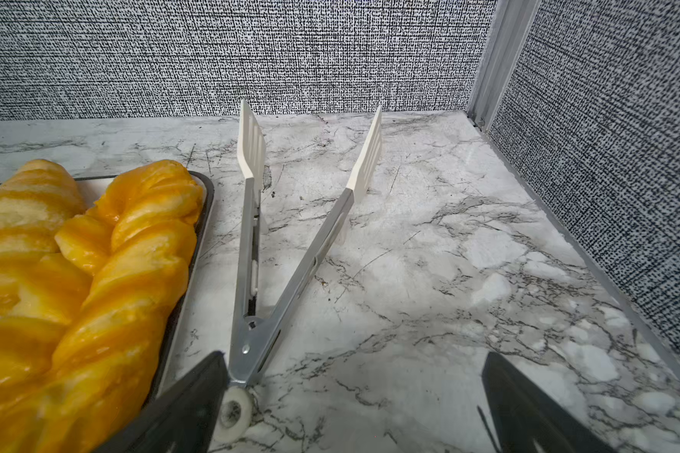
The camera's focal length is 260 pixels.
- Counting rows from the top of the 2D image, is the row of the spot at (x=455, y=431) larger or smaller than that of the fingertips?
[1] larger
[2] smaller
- 1
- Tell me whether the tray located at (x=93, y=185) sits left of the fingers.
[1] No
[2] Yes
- 2
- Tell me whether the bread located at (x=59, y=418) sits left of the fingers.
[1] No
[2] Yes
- 2
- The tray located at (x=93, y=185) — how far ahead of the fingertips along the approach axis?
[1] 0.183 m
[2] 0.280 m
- 1
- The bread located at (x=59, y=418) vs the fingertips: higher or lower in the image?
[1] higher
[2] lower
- 2
